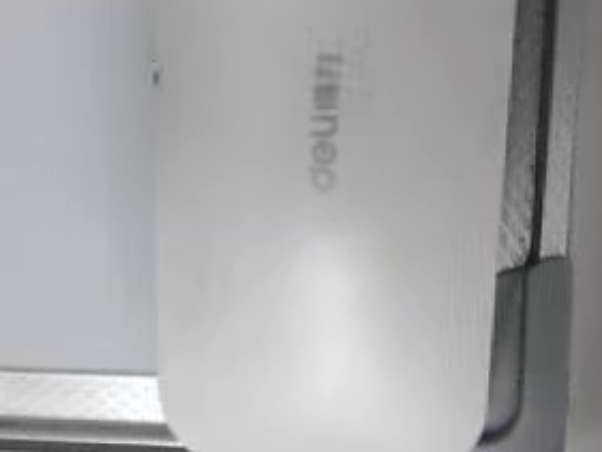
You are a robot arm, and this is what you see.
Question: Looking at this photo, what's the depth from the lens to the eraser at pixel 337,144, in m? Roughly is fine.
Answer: roughly 0.19 m

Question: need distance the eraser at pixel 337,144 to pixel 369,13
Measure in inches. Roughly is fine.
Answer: roughly 1 in

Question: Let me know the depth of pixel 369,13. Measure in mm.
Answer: roughly 187 mm

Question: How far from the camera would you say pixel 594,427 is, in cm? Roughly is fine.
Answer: roughly 23 cm

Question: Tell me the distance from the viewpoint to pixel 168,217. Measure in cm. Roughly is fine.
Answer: roughly 20 cm

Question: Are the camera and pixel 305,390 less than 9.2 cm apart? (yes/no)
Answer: no

